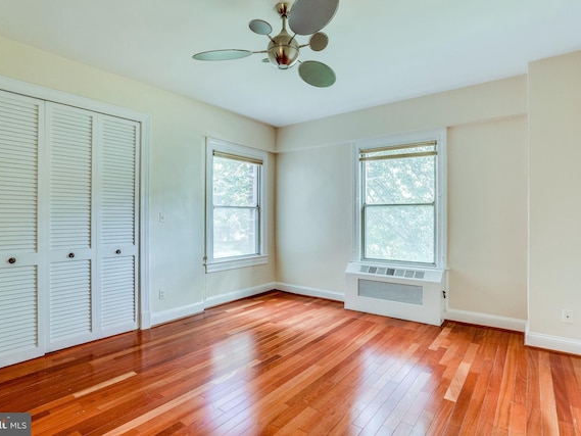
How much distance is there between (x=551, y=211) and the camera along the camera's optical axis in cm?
280

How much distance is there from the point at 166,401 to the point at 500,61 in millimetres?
3820

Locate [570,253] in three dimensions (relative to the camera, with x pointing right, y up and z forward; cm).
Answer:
(237, -30, 273)

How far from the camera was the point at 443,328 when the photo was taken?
3.42 m

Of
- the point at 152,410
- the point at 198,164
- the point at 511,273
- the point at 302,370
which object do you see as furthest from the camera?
the point at 198,164

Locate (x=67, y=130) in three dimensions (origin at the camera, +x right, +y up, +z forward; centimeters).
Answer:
(-200, 79, 284)

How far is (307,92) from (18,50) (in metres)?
2.60

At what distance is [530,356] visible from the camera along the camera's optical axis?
2703 millimetres

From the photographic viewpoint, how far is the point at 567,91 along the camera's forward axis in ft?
9.04

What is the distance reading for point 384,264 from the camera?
403 cm

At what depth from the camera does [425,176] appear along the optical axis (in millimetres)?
3806

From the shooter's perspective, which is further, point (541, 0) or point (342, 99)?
point (342, 99)

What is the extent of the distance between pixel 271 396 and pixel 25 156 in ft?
8.88

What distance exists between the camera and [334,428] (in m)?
1.79

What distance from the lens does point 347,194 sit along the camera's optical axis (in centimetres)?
440

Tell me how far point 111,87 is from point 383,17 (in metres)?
2.56

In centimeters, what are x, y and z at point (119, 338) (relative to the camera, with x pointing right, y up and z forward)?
(-167, -118, 311)

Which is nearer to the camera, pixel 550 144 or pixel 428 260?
pixel 550 144

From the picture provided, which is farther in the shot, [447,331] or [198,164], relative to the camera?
[198,164]

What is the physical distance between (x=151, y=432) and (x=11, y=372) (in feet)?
5.00

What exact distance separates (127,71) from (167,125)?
0.67 metres

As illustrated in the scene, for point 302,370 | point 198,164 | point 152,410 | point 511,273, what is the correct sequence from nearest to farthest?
point 152,410, point 302,370, point 511,273, point 198,164

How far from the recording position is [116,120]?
3177 mm
